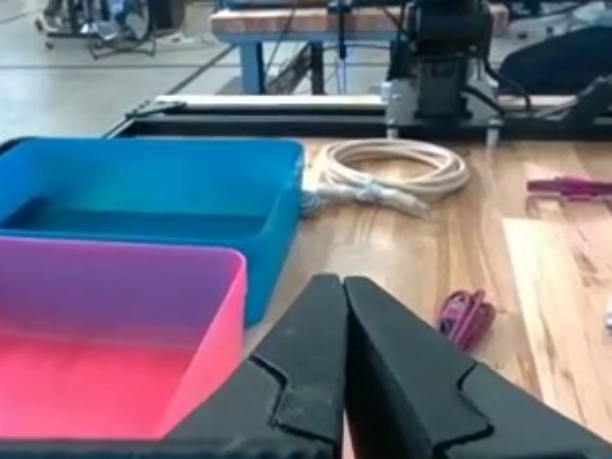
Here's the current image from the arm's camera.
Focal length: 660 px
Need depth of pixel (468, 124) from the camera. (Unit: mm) 731 mm or so.
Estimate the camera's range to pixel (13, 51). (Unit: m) That's 4.761 m.
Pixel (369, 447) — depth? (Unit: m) The depth is 0.085 m.
